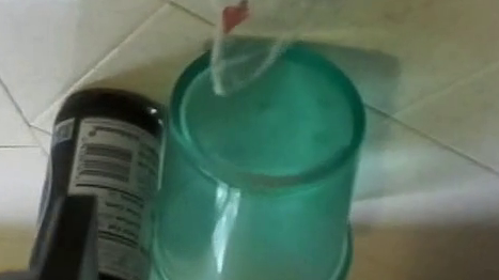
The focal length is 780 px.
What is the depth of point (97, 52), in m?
0.29
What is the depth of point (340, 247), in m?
0.30
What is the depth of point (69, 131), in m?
0.30
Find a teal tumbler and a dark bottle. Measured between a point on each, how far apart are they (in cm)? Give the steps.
Teal tumbler: pixel (261, 143), depth ≈ 26.0 cm
Dark bottle: pixel (109, 122), depth ≈ 30.1 cm
Offset across the image ≈ 5.3 cm
Depth offset = 30.1 − 26.0 = 4.1 cm
Distance = √(offset across the image² + depth offset²) = √(5.3² + 4.1²) = 6.7 cm
